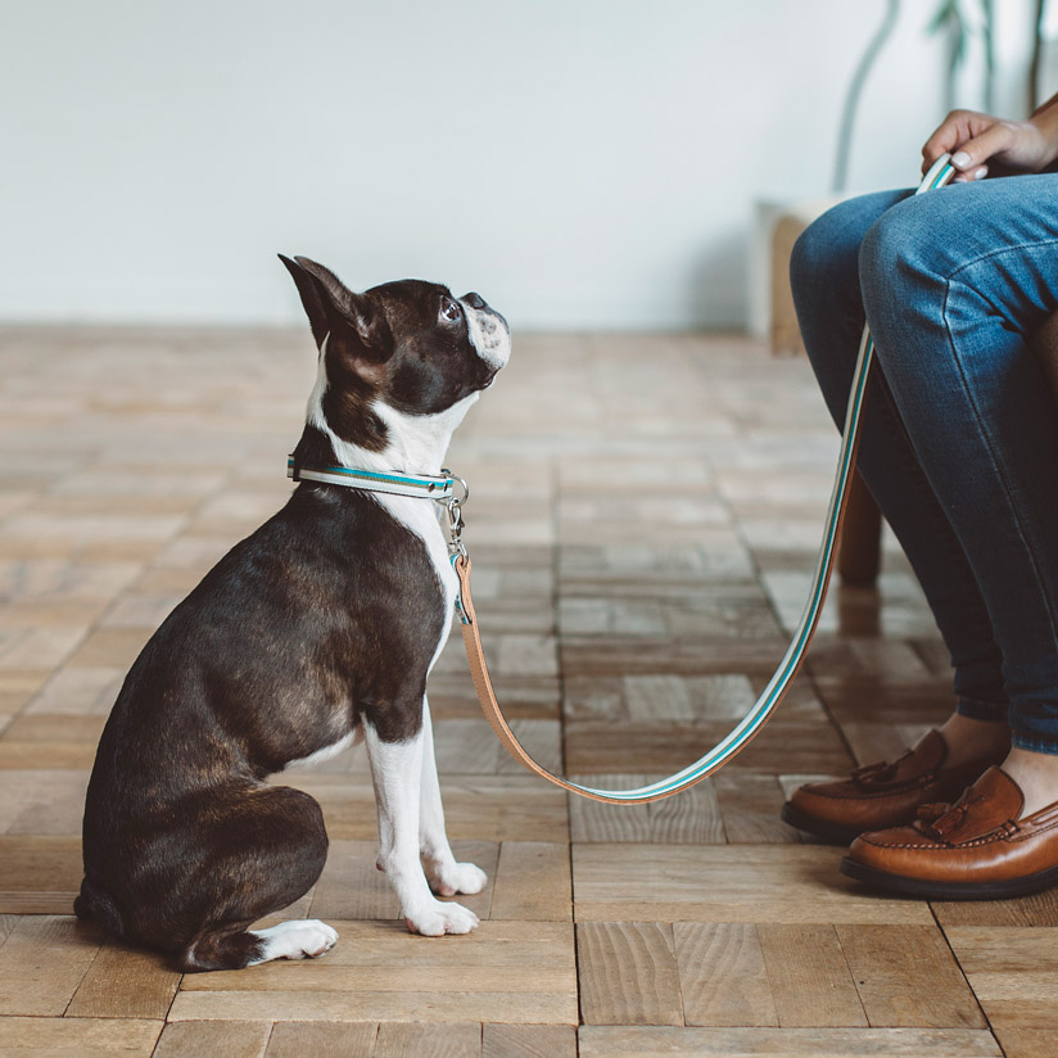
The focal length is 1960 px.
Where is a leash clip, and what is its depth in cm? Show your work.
Location: (456, 516)
Edge pixels: (455, 474), (456, 557)
Size in the image = √((456 - 455)² + (557 - 474)²) = 83 px
Real size ≈ 5.7 cm
Distance = focal length × real size / size in the image = 1960 × 5.7 / 83 = 134.6 cm
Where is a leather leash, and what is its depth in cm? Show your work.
Location: (791, 652)
Edge pixels: (534, 771), (950, 170)
Size in the image = √((950 - 534)² + (771 - 170)²) = 731 px
Real size ≈ 52.6 cm
Distance = focal length × real size / size in the image = 1960 × 52.6 / 731 = 141.0 cm
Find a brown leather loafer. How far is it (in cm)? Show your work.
Location: (882, 792)
Edge pixels: (790, 823), (1005, 751)
Size in the image = √((1005 - 790)² + (823 - 751)²) = 227 px
Real size ≈ 16.8 cm
Distance = focal length × real size / size in the image = 1960 × 16.8 / 227 = 145.1 cm
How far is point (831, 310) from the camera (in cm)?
147.8
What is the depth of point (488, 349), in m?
1.31
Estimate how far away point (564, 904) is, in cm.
134.5
